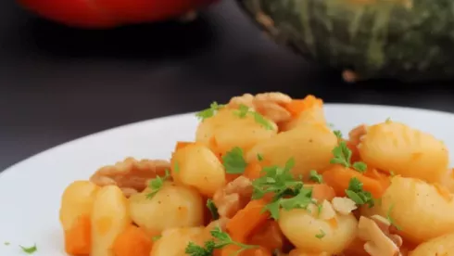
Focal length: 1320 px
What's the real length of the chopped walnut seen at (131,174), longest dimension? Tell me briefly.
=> It measures roughly 3.0 centimeters.
